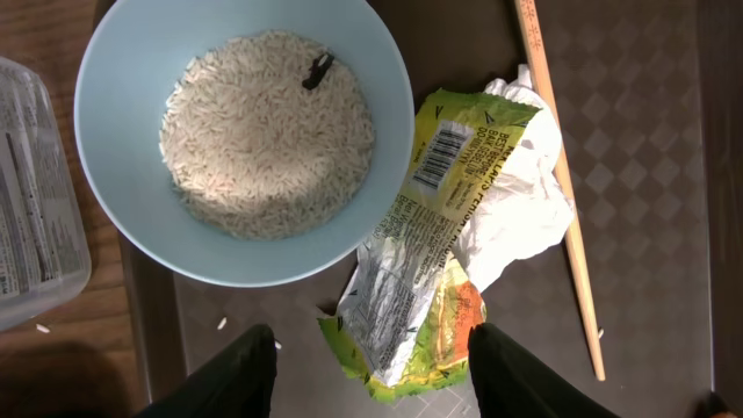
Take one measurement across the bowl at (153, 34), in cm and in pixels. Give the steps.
Actual size ≈ 11.8 cm
Edges: (77, 143), (411, 143)
Apparent size = 411 − 77 = 334 px
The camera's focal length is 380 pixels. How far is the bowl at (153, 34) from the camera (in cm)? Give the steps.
Distance from the camera = focal length × actual size / apparent size = 380 × 11.8 / 334 = 13.4 cm
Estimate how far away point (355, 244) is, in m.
0.14
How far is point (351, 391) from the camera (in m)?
0.19
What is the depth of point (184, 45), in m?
0.16
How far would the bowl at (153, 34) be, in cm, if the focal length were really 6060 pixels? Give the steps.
Distance from the camera = focal length × actual size / apparent size = 6060 × 11.8 / 334 = 214.1 cm
